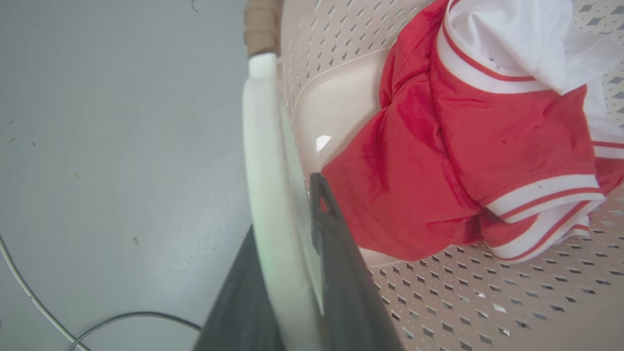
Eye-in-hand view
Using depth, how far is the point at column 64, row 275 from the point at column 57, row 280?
roughly 1.4 centimetres
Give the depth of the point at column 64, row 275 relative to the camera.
roughly 40.1 centimetres
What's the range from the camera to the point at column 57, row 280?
roughly 39.9 centimetres
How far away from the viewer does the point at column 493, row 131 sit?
roughly 21.5 centimetres
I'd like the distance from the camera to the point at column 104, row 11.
roughly 38.1 centimetres
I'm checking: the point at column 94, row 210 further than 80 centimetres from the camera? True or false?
false
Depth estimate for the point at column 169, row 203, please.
roughly 41.1 centimetres
